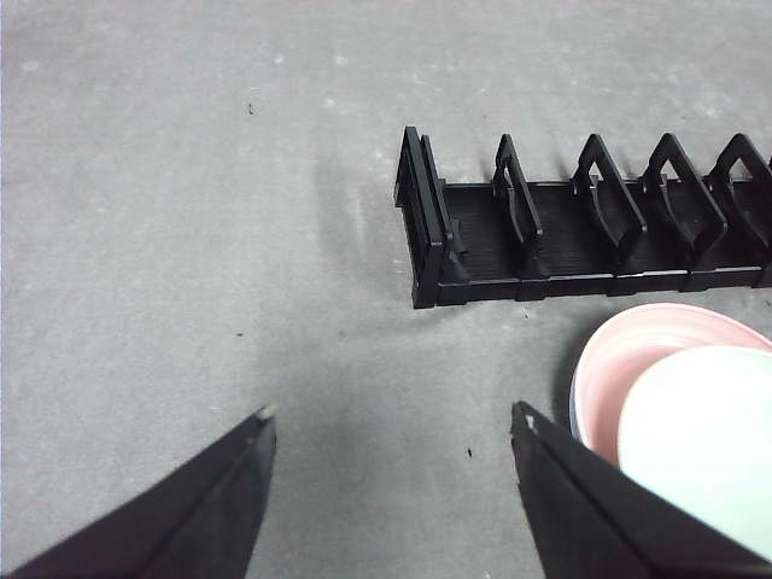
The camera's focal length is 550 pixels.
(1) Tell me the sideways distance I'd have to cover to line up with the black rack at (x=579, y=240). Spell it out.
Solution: one hundred fifty-five millimetres right
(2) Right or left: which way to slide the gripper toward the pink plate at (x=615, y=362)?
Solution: right
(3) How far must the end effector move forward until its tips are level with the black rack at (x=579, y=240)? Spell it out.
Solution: three hundred forty-five millimetres
